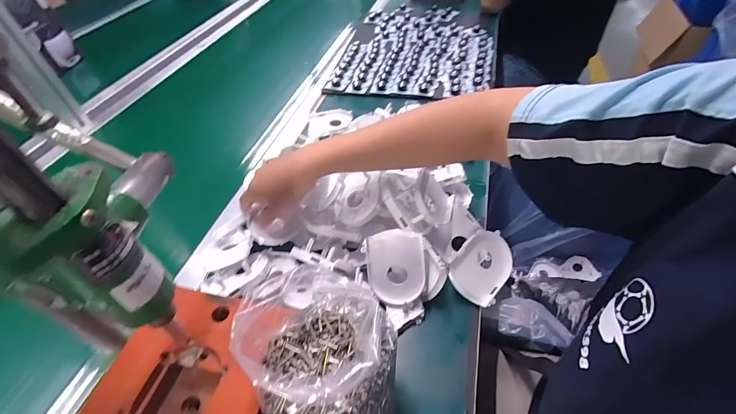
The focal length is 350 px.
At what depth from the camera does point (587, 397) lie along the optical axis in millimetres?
228

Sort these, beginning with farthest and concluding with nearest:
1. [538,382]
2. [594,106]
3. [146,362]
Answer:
[538,382] > [146,362] > [594,106]

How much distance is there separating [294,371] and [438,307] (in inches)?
7.49

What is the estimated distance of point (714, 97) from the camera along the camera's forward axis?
203 mm

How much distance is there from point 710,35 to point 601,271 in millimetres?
1044

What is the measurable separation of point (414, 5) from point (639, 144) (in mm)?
941

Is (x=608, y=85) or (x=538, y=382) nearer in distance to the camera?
(x=608, y=85)

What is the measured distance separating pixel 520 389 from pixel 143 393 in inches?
17.45

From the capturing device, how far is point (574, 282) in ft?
2.35

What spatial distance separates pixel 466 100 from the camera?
0.36 meters

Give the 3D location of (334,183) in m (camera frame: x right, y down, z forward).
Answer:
(-0.043, -0.030, 0.452)

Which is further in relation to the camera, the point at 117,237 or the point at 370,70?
the point at 370,70

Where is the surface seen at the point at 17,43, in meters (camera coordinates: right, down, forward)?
(-0.588, -0.274, 0.587)

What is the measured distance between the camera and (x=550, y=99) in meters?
0.30

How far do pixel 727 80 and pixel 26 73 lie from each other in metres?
0.92

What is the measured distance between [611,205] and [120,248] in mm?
361

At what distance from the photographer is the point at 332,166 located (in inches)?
15.52

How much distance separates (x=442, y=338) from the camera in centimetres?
39.2

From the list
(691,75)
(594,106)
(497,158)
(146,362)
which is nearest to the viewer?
(691,75)

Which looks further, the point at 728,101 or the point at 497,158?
the point at 497,158

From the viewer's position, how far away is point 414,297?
1.308 feet

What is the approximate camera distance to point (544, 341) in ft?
1.72

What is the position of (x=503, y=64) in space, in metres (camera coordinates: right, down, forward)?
(0.400, -0.421, 1.033)
